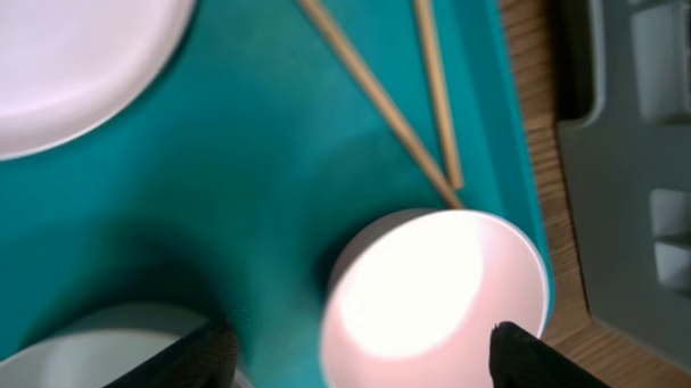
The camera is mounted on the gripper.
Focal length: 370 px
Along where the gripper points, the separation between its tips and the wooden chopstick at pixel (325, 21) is one hundred twenty-one millimetres.
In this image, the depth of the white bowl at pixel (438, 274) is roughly two hundred twenty-two millimetres.
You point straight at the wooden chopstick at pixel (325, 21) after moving eighteen millimetres to the left and seventy-four millimetres up.
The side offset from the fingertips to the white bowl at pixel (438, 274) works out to forty-four millimetres to the right.
